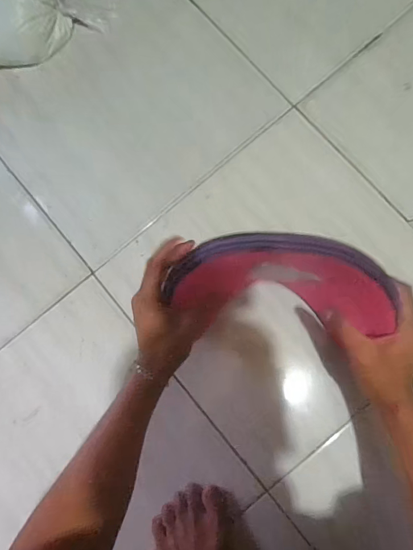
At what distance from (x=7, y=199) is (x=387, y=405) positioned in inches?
23.74

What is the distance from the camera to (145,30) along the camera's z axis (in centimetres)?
65.6

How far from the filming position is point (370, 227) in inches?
21.92

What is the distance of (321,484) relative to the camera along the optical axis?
0.49m

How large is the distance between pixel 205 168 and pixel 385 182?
0.27m

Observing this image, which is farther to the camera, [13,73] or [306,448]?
[13,73]

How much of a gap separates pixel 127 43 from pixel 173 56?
0.08 m

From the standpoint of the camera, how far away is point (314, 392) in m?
0.52

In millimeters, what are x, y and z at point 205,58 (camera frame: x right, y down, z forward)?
(-1, -335, 623)

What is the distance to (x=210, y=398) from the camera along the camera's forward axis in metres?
0.54

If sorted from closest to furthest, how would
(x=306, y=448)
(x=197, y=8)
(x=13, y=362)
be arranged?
(x=306, y=448), (x=13, y=362), (x=197, y=8)

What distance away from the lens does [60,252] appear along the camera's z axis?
590mm

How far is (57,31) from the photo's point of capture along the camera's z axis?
25.66 inches

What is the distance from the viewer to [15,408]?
0.55 m

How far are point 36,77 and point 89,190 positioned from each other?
0.723 ft

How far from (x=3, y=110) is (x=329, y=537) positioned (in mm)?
798

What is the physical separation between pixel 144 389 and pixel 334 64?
55.4 centimetres

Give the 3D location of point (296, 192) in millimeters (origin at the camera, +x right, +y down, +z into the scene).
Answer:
(133, -121, 569)

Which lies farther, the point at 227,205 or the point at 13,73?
the point at 13,73

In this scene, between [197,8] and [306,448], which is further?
[197,8]

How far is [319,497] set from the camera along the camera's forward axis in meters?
0.48

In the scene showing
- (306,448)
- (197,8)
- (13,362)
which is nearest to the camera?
(306,448)

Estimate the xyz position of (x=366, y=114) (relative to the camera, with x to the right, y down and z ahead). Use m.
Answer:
(0.241, -0.239, 0.584)
